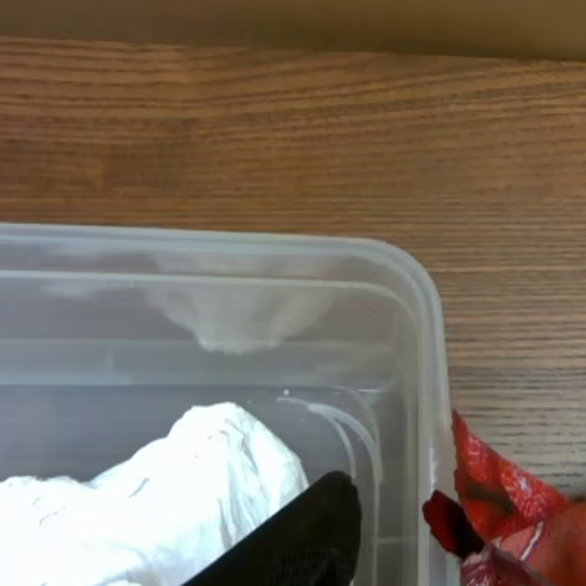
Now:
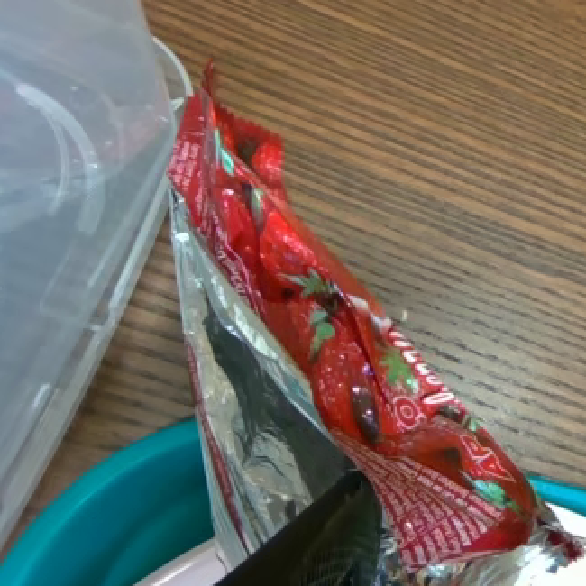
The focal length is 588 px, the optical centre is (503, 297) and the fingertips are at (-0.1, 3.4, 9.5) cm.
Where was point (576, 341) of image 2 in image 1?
out of view
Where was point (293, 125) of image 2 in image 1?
[484, 355]
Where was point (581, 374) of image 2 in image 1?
out of view
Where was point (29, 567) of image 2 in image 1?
out of view
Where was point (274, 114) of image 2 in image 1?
[470, 353]
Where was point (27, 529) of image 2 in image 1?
out of view
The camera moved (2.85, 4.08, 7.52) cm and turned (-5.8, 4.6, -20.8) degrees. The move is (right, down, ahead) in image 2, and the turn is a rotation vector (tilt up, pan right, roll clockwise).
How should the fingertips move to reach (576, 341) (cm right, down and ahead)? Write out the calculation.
In image 1: out of view, so can't triangulate
Depth by eye ≈ 17.4 cm
Right of the camera = (x - centre x) · depth / focal length = (576 - 503) · 17.4 / 588 = 2.2 cm
Down from the camera = (y - centre y) · depth / focal length = (341 - 297) · 17.4 / 588 = 1.3 cm
Offset = (right, down, depth) - fingertips = (2.2, 1.3, 17.4) - (-0.1, 3.4, 9.5) = (2.3, -2.1, 7.9) cm
Between the fingers? no
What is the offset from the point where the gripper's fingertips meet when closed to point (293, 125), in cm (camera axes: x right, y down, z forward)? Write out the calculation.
In image 1: (484, 355)
Lens distortion: small
With the camera's turn undone = (484, 355) rotated by (5.8, -4.6, 20.8) degrees = (429, 278)
Parallax in y = 278 - 125 = 153 px
Pixels from centre = 278 - 297 = -19 px
Depth = (focal length · move down - pixels from centre · move ahead) / parallax = (588 · 4.08 - (-19) · 7.52) / 153 = (2399.04 - (-142.88)) / 153 = 2541.92 / 153 = 16.6 cm
Right of the camera = (x - centre x) · depth / focal length = (293 - 503) · 16.6 / 588 = -5.9 cm
Down from the camera = (y - centre y) · depth / focal length = (125 - 297) · 16.6 / 588 = -4.9 cm
Offset = (right, down, depth) - fingertips = (-5.9, -4.9, 16.6) - (-0.1, 3.4, 9.5) = (-5.8, -8.3, 7.1) cm
Between the fingers? no
